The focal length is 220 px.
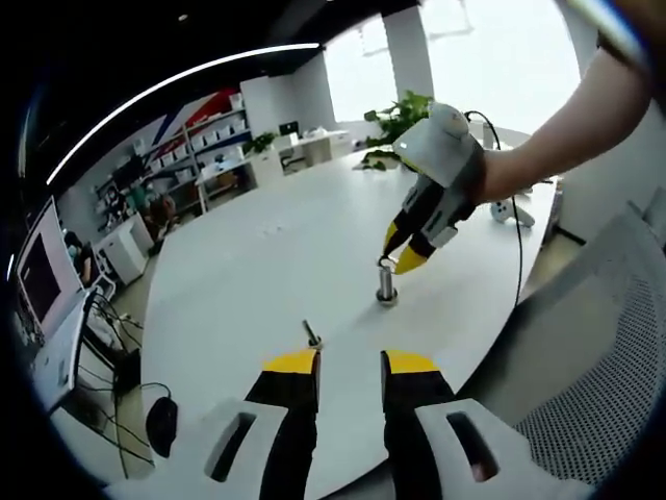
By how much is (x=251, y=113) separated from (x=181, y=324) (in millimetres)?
5463

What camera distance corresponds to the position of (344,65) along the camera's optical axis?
9.287 feet

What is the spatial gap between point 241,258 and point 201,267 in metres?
0.15

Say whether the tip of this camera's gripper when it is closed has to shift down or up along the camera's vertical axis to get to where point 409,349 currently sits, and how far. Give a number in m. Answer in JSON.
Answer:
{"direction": "down", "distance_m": 0.080}

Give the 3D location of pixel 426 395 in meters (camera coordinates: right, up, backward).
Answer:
(0.029, -0.051, -0.064)

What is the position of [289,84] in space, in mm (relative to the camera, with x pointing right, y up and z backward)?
(-1452, 4274, -4230)

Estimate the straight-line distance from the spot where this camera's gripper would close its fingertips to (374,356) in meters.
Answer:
0.18

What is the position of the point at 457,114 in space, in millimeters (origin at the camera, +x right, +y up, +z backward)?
(97, 123, -147)

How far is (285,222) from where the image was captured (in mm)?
653

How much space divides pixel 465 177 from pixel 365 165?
760 millimetres

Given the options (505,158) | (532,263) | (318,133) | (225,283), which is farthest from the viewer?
(318,133)

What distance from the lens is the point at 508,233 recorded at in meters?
0.43

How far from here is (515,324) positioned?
0.26 metres

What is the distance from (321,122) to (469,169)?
4.95 metres

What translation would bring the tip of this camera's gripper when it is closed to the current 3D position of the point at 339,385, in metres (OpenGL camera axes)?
(-0.007, -0.118, -0.121)

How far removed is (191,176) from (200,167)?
0.29m

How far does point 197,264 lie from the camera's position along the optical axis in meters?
0.55

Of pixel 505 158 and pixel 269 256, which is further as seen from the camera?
pixel 269 256

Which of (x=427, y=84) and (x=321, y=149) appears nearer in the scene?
(x=427, y=84)

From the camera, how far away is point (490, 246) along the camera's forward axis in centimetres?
40.6

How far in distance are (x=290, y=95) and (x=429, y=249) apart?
5.94 meters

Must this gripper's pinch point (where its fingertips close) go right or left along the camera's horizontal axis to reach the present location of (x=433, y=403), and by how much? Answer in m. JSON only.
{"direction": "right", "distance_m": 0.032}

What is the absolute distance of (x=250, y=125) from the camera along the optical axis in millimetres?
4189

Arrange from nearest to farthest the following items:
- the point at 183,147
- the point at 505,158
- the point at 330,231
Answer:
the point at 505,158 → the point at 330,231 → the point at 183,147

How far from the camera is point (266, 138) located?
2.83 m

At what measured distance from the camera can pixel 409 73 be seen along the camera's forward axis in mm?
2017

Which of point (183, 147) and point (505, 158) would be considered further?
point (183, 147)
